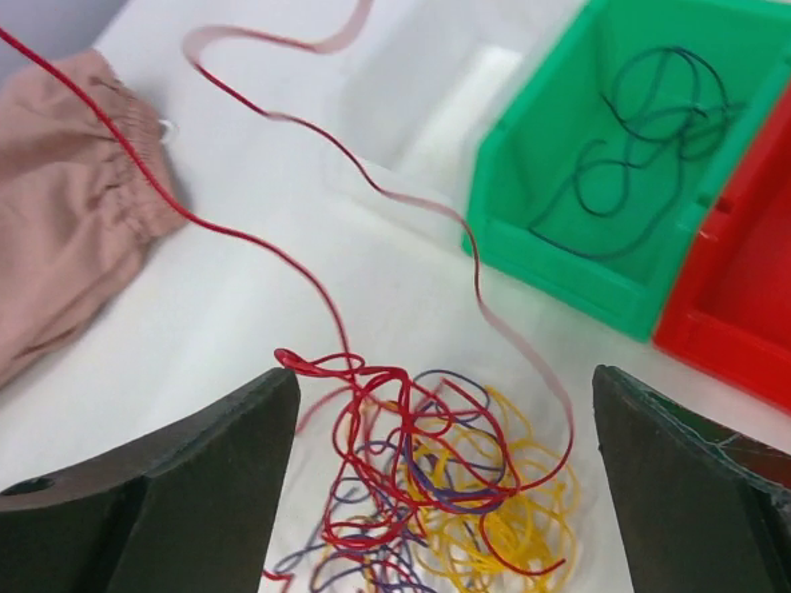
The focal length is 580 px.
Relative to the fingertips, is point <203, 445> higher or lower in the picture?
lower

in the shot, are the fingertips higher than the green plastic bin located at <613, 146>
no

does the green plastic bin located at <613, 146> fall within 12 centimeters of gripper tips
no

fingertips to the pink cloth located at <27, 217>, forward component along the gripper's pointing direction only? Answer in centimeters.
25.5 centimeters

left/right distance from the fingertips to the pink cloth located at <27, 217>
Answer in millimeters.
left by 324 millimeters

